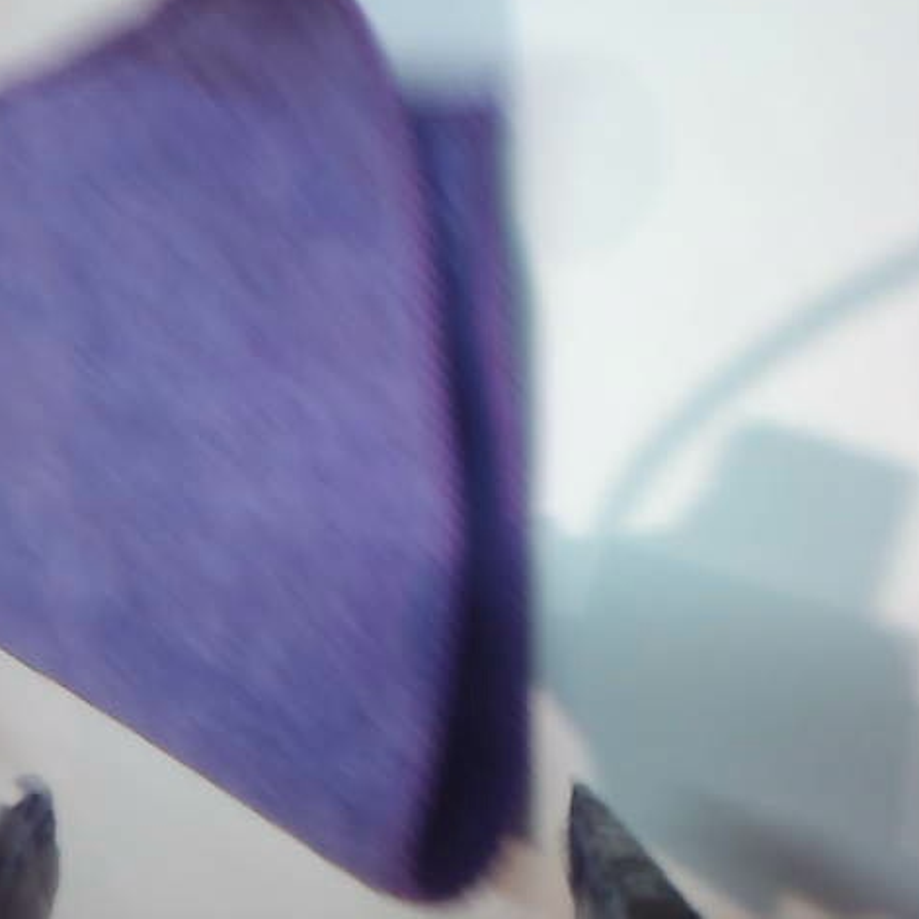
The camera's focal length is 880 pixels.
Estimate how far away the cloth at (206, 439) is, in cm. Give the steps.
True size ≈ 18.2 cm
Edges: (103, 42), (313, 848)
Size in the image = sqrt((313 - 103)^2 + (848 - 42)^2) = 833 px
Distance = focal length * true size / size in the image = 880 * 18.2 / 833 = 19.2 cm
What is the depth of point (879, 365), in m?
0.10
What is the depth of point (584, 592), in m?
0.13
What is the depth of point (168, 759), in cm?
23.0
